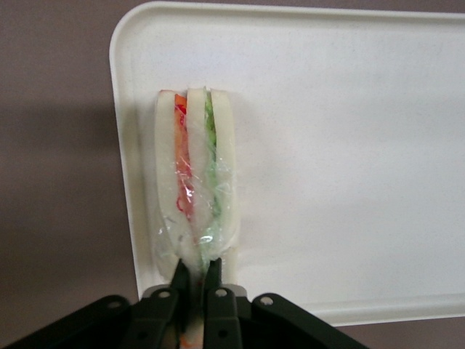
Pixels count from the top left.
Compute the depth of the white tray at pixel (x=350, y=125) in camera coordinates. 21.9 centimeters
